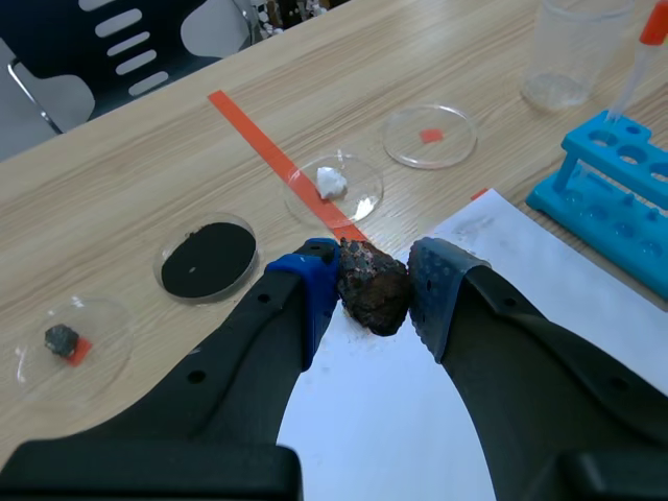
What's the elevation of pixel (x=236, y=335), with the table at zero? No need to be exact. approximately 200 millimetres
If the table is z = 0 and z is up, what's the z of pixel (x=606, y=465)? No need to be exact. approximately 218 millimetres
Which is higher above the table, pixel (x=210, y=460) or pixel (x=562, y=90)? pixel (x=210, y=460)
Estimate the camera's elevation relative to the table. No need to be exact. approximately 277 millimetres
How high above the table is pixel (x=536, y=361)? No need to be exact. approximately 195 millimetres
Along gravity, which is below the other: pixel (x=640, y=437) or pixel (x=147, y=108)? pixel (x=147, y=108)
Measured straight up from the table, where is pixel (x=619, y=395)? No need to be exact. approximately 206 millimetres
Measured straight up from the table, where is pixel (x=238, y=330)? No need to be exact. approximately 198 millimetres
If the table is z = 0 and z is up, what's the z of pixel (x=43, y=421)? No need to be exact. approximately 0 millimetres
